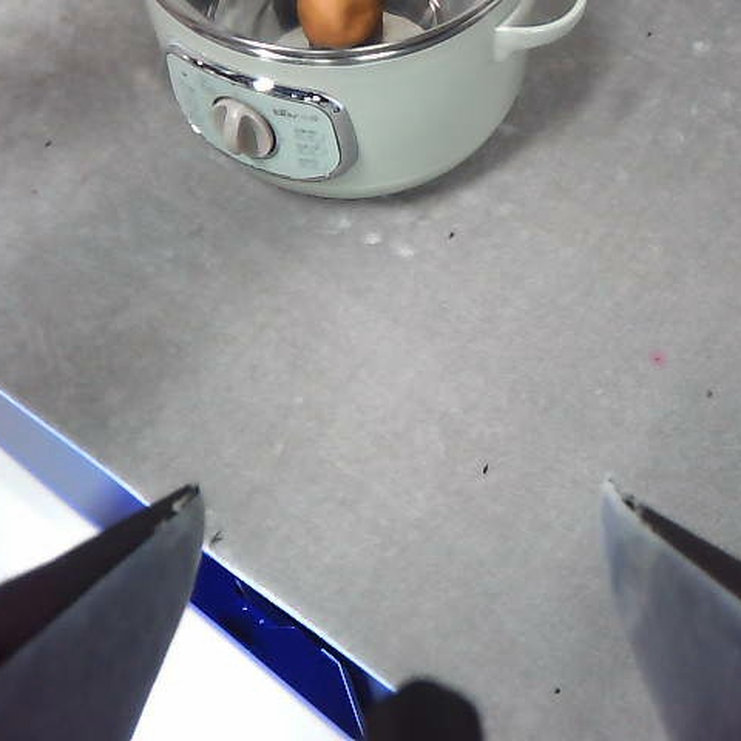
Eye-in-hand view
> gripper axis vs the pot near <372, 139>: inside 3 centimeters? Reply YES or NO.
NO
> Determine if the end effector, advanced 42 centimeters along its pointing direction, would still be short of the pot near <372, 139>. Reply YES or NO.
NO
